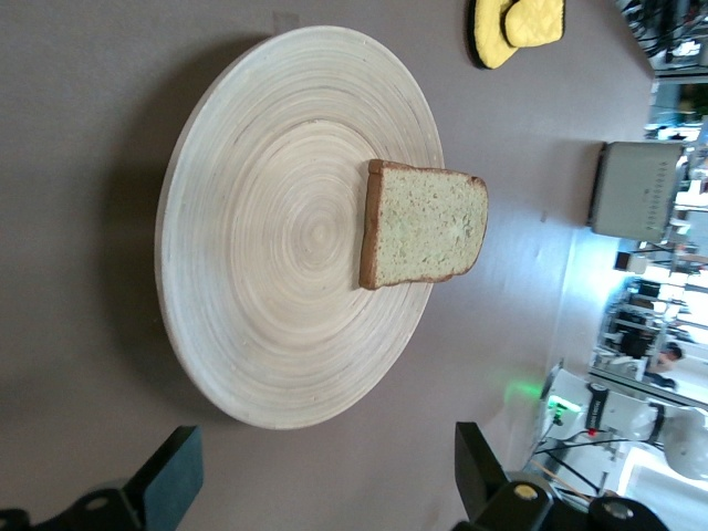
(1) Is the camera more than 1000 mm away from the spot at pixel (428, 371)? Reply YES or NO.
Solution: NO
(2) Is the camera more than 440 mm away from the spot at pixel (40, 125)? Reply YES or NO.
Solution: NO
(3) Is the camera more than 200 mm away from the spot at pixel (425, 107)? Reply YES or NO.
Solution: YES
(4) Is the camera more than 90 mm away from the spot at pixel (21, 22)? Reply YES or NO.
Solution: YES
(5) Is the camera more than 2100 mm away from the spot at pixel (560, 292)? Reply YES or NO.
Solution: NO
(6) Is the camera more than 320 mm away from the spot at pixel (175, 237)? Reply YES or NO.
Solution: NO
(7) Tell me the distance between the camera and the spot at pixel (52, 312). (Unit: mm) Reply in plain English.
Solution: Estimated at 224 mm.
